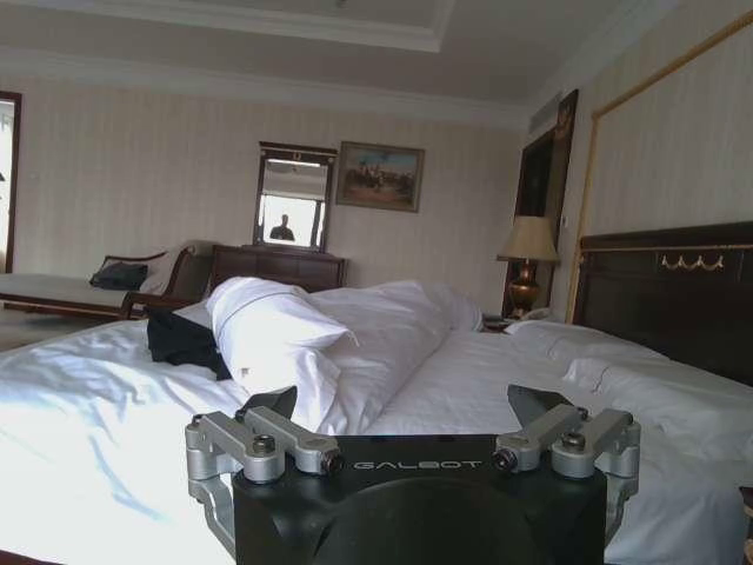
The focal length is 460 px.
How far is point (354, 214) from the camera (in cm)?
445.1
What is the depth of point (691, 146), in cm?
193.2
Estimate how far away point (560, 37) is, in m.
3.01
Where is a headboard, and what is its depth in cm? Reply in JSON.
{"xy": [671, 291], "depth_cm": 189.7}
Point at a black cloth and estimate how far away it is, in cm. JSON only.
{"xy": [121, 276], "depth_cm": 392.2}
